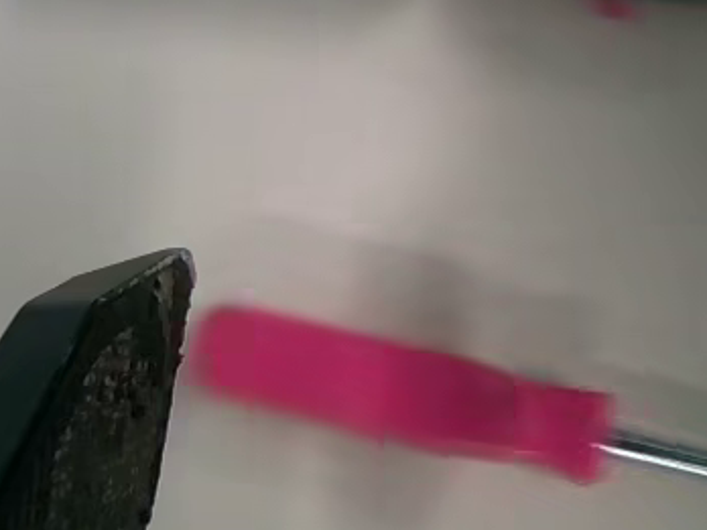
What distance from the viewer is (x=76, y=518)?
69 mm

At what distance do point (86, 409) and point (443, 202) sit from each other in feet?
0.37

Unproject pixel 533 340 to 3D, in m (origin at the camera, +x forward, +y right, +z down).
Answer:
(0.162, 0.037, 0.015)

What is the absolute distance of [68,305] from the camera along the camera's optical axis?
0.249 ft

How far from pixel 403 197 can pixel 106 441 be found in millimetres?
109

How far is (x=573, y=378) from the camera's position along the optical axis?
0.521 feet

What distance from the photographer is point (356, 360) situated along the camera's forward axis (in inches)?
6.43

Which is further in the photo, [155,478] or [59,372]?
[155,478]

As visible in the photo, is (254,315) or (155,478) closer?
(155,478)

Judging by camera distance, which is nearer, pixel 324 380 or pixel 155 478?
pixel 155 478

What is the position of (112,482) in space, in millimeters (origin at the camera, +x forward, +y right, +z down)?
(77, -22, 20)

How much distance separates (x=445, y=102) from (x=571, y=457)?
0.08 metres

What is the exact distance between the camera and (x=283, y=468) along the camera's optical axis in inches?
6.50

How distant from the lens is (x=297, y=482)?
0.538 ft

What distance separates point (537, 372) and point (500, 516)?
0.093ft

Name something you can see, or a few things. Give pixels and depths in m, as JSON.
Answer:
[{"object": "handle", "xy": [397, 394], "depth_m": 0.160}]

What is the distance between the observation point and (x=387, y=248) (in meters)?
0.17

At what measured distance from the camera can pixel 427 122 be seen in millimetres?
175
